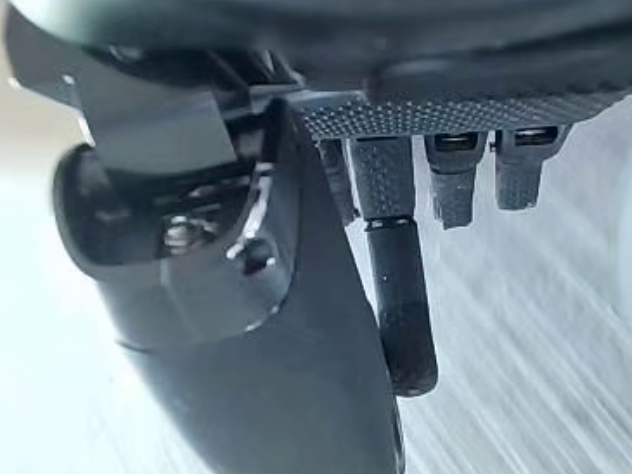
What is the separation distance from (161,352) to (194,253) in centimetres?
1.6

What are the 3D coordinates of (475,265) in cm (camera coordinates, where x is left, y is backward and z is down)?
(-17.9, -56.7, 3.2)

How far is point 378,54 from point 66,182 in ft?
0.138

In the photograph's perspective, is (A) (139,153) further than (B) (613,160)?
No

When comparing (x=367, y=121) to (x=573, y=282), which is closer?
(x=367, y=121)

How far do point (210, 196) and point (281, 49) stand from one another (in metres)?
0.020

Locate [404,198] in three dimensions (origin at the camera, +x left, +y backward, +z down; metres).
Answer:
(-0.024, -0.138, -0.010)

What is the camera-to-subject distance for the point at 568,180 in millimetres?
505

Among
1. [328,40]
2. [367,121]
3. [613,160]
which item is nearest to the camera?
[328,40]

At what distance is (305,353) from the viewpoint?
0.231 feet

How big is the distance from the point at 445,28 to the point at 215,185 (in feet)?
0.108

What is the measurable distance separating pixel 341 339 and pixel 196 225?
2.6 cm

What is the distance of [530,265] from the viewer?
0.529m

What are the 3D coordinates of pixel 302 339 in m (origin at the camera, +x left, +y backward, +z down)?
(0.002, -0.069, 0.014)

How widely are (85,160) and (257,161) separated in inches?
0.85

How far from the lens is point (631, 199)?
0.470 metres

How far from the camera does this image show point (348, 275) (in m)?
0.077

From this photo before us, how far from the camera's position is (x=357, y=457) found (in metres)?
0.087

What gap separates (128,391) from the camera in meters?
0.957

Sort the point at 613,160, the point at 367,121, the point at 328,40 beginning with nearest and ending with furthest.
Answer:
the point at 328,40, the point at 367,121, the point at 613,160

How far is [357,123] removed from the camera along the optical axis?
0.088 m

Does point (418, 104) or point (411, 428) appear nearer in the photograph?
point (418, 104)

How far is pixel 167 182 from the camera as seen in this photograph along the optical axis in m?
0.067
